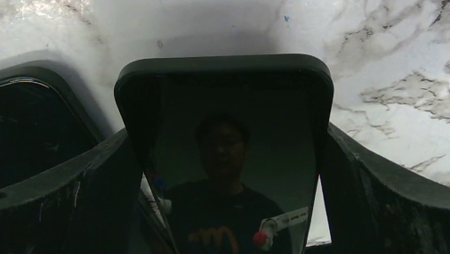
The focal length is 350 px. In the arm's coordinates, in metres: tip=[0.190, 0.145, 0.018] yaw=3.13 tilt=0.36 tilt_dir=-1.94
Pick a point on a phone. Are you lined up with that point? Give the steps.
Phone: pixel (227, 131)
Where the gripper would land: (231, 131)
Gap right in the image ≈ -0.003 m
Gap up in the image ≈ 0.018 m
Image right, in the arm's axes = (cos(yaw), sin(yaw)) = (cos(3.13), sin(3.13)) = (-1.000, 0.012)
Image up, in the arm's axes = (-sin(yaw), cos(yaw)) = (-0.012, -1.000)
Move = gap right * image right + gap up * image up = -0.003 * (-1.000, 0.012) + 0.018 * (-0.012, -1.000) = (0.003, -0.018) m
New position = tip + move = (0.190, 0.145) + (0.003, -0.018) = (0.193, 0.127) m
Length of the move = sqrt(0.003^2 + (-0.018)^2) = 0.018 m
Lined up (within 0.02 m)? 0.018 < 0.02, so yes
